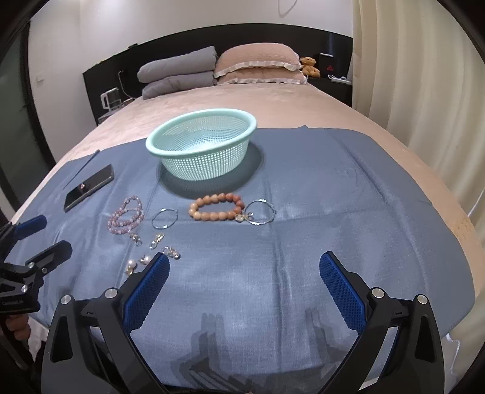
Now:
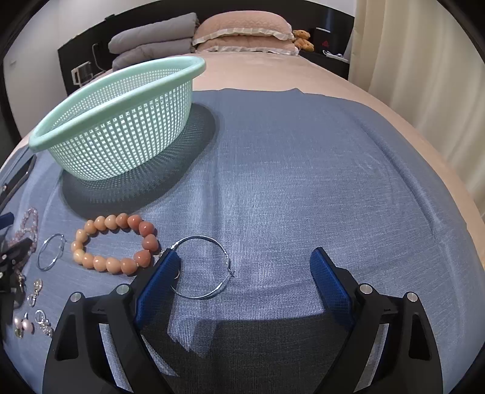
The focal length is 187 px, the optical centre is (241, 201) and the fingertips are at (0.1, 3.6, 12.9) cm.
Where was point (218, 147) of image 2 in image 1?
[265, 164]
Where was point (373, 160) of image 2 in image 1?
[349, 168]
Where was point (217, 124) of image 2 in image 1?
[261, 153]
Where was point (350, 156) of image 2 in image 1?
[335, 167]
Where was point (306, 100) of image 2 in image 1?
[312, 134]
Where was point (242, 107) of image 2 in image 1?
[273, 142]
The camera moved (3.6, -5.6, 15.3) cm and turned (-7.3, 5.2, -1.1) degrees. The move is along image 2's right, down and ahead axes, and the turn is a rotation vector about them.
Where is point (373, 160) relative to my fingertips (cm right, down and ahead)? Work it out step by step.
Match in image 1: (349, 168)
Lens distortion: noticeable, but triangulation still works here
With the camera's turn undone = (349, 168) rotated by (7.3, -5.2, 1.1) degrees = (331, 147)
Parallax in x = 331 - 373 = -42 px
Pixels from centre = 331 - 241 = 90 px
Depth = (focal length * move right - pixels from centre * move ahead) / parallax = (187 * 3.6 - 90 * 15.3) / (-42) = (673.2 - 1377) / (-42) = -703.8 / (-42) = 16.8 cm
Right of the camera ≈ 14.8 cm
Down from the camera ≈ -4.6 cm
Offset = (right, down, depth) - fingertips = (14.8, -4.6, 16.8) - (0.1, 3.6, 12.9) = (14.7, -8.2, 3.9) cm
Would the fingertips close on that exact spot? no
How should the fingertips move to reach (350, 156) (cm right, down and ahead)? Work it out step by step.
Match in image 1: (335, 167)
Lens distortion: noticeable, but triangulation still works here
With the camera's turn undone = (335, 167) rotated by (7.3, -5.2, 1.1) degrees = (318, 145)
Parallax in x = 318 - 350 = -32 px
Pixels from centre = 318 - 241 = 77 px
Depth = (focal length * move right - pixels from centre * move ahead) / parallax = (187 * 3.6 - 77 * 15.3) / (-32) = (673.2 - 1178.1) / (-32) = -504.9 / (-32) = 15.8 cm
Right of the camera ≈ 10.8 cm
Down from the camera ≈ -4.5 cm
Offset = (right, down, depth) - fingertips = (10.8, -4.5, 15.8) - (0.1, 3.6, 12.9) = (10.7, -8.1, 2.9) cm
Would the fingertips close on that exact spot? no
